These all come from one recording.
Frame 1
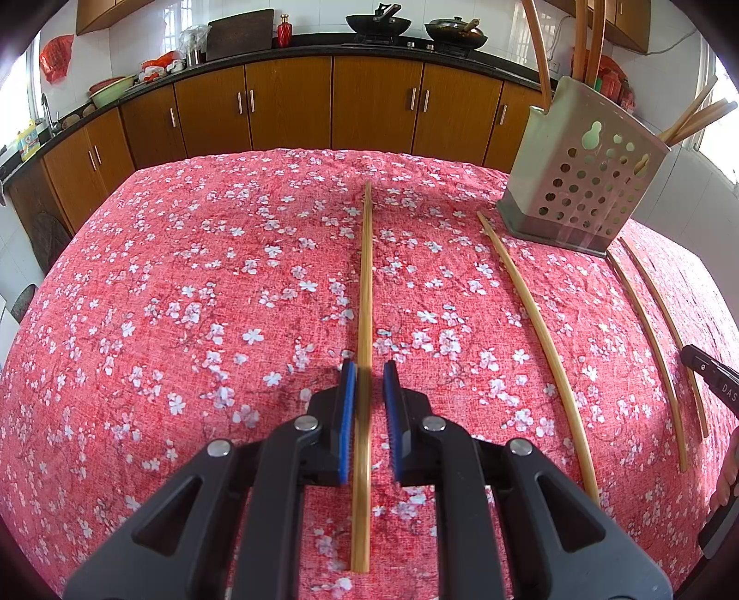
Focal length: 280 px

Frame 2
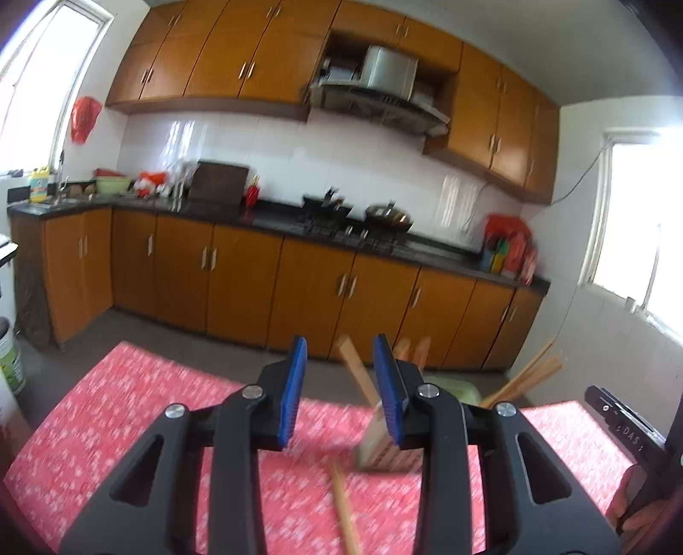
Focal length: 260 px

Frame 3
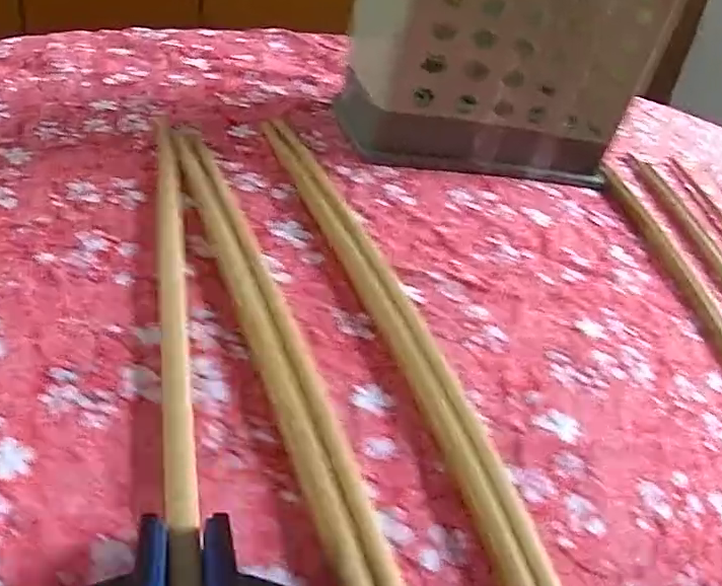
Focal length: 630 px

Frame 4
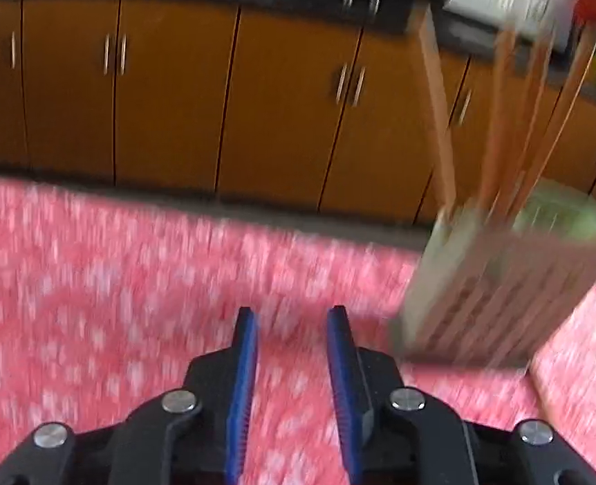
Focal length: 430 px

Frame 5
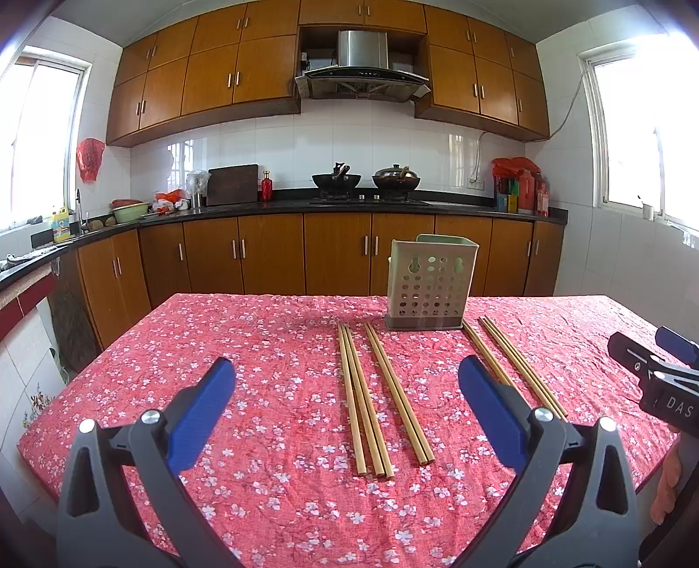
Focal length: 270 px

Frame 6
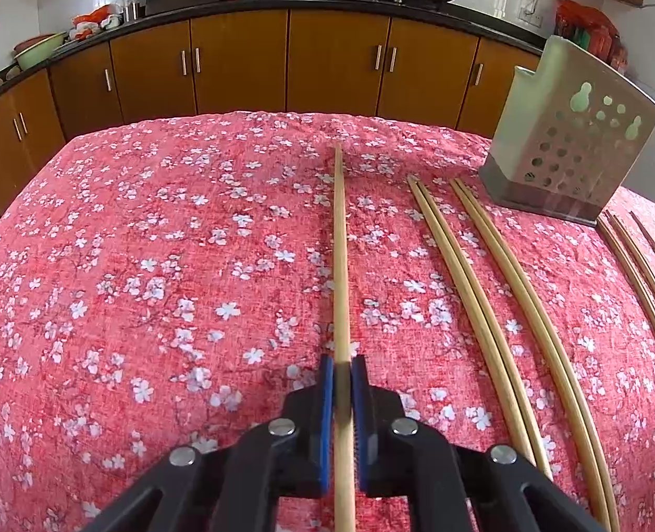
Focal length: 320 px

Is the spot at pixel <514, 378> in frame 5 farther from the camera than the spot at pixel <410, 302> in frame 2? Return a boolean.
false

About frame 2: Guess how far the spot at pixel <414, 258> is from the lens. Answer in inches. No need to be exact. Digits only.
58

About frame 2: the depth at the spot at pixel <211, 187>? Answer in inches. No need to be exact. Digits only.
65

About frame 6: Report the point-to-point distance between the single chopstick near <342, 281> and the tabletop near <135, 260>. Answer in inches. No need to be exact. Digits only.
5

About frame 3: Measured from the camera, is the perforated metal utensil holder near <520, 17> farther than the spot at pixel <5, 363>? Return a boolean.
true

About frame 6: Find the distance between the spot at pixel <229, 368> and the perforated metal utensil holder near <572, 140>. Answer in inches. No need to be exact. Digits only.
11

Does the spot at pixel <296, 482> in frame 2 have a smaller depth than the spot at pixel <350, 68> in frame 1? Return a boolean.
true

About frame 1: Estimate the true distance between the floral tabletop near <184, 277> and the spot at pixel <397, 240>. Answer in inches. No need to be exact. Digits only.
6

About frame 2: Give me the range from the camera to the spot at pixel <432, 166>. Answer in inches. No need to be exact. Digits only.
72

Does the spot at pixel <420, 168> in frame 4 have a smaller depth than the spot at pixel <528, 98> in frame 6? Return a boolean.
false

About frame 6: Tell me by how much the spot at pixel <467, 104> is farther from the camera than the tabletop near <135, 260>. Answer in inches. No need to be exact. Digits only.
42

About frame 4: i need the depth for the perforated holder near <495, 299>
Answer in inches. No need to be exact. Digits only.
11

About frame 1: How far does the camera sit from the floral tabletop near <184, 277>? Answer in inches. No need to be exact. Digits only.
6

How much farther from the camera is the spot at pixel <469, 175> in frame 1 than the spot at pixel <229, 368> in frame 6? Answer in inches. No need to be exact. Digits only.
6

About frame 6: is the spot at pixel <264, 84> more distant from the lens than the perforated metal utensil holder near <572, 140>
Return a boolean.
true

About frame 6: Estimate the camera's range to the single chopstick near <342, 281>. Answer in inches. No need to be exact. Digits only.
6

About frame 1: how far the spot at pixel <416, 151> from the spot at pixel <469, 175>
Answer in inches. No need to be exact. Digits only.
44

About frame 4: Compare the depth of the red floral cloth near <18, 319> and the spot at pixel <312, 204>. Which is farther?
spot at pixel <312, 204>

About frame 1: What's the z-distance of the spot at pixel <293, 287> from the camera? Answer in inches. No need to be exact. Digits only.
6

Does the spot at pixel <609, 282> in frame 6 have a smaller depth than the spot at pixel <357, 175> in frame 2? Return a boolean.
true

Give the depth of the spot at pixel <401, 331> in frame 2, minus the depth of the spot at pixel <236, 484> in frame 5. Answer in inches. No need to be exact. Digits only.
55

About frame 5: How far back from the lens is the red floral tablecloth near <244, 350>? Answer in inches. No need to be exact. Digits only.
14

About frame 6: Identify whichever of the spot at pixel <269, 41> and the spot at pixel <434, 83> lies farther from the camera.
spot at pixel <434, 83>

